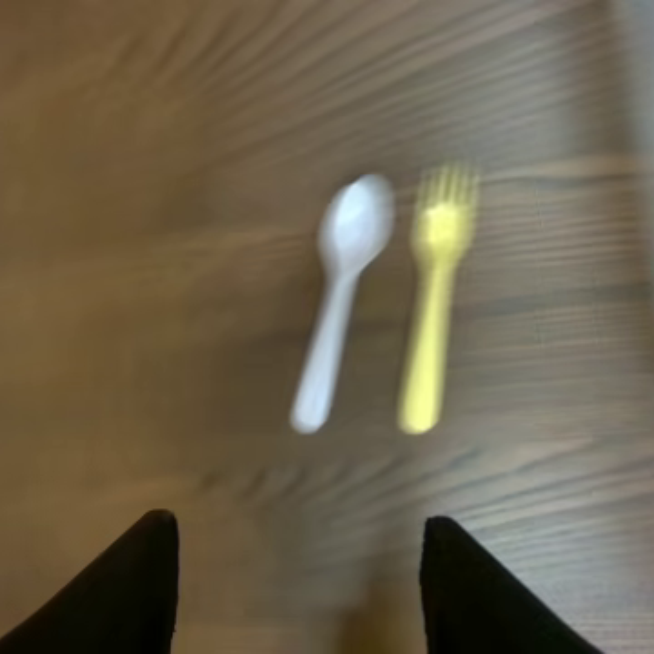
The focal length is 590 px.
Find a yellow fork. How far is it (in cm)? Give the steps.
Position in the image: (449, 193)
Edge pixels: (412, 433), (452, 166)
Size in pixels = √((452 - 412)² + (433 - 166)²) = 270 px
Real size ≈ 16.0 cm
Distance = focal length × real size / size in pixels = 590 × 16.0 / 270 = 35.0 cm
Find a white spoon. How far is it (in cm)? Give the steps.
Position in the image: (360, 215)
Edge pixels: (290, 419), (375, 175)
Size in pixels = √((375 - 290)² + (419 - 175)²) = 258 px
Real size ≈ 16.1 cm
Distance = focal length × real size / size in pixels = 590 × 16.1 / 258 = 36.8 cm
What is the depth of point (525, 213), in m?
0.331
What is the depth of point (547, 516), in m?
0.368
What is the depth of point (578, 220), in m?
0.326
